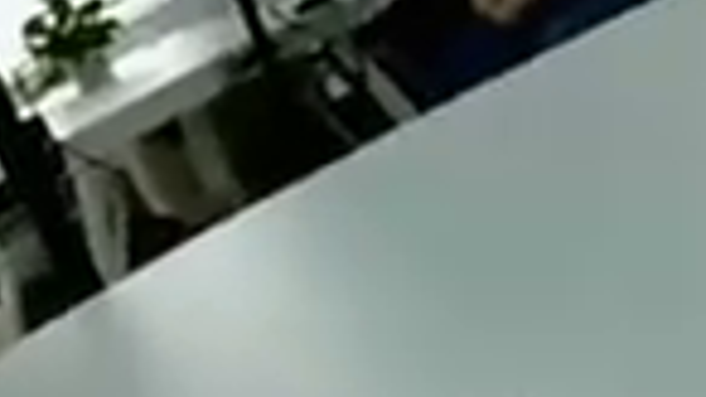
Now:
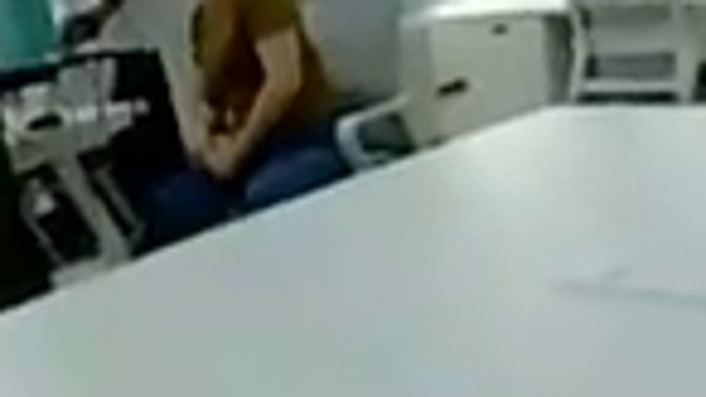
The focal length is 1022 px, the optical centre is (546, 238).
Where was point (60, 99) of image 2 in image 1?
out of view
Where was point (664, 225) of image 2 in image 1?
out of view
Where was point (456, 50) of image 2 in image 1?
out of view
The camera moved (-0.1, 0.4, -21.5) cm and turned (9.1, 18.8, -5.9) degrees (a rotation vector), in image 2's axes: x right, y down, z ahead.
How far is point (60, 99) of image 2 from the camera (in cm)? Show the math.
Same point in image 1: out of view, so can't triangulate
Depth by eye ≈ 233.4 cm
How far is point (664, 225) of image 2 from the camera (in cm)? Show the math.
Same point in image 1: out of view, so can't triangulate
Depth by eye ≈ 82.4 cm
